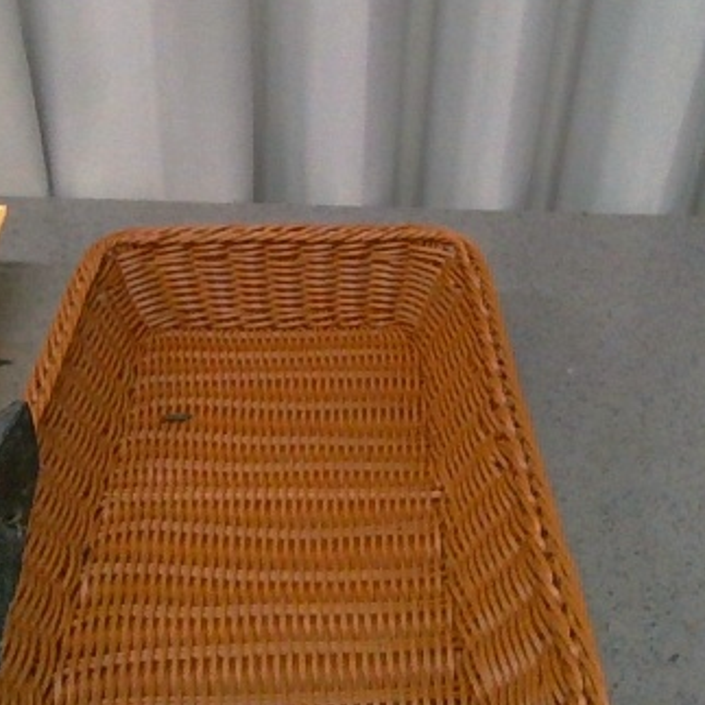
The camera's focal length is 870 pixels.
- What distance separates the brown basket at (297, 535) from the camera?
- 410mm
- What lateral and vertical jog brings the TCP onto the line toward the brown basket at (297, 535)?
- left: 13mm; down: 261mm
